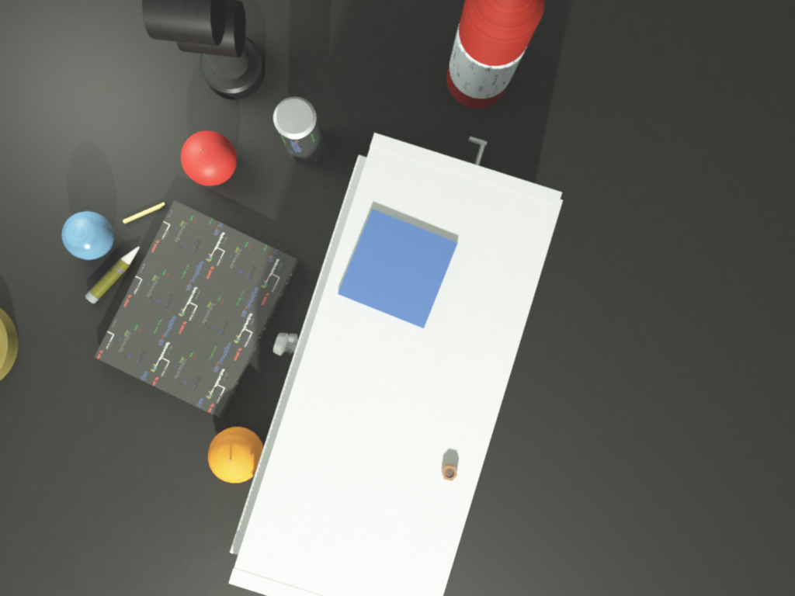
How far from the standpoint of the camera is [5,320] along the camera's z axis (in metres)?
0.96

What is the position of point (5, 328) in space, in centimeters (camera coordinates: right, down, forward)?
(-52.8, 4.1, 94.9)

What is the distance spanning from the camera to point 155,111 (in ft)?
3.29

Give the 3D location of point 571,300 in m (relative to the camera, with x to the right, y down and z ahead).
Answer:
(0.247, 0.004, 1.001)

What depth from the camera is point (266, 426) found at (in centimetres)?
98.0

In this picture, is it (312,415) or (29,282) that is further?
(29,282)

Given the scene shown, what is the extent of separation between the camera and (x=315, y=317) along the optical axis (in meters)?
0.79

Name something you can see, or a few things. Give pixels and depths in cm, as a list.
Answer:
- nut (453, 476): 77.4 cm
- hex key (480, 149): 100.4 cm

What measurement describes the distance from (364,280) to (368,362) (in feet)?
0.30

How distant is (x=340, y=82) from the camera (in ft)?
3.32

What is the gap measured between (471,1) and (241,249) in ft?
1.44

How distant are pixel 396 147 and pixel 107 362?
0.50 metres

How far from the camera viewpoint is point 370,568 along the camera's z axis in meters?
0.77

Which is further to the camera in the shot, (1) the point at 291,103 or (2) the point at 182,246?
(2) the point at 182,246

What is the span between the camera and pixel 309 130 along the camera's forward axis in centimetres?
87.3

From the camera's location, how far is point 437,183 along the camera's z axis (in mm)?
800

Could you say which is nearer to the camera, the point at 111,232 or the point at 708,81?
the point at 111,232

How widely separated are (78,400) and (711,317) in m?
0.90
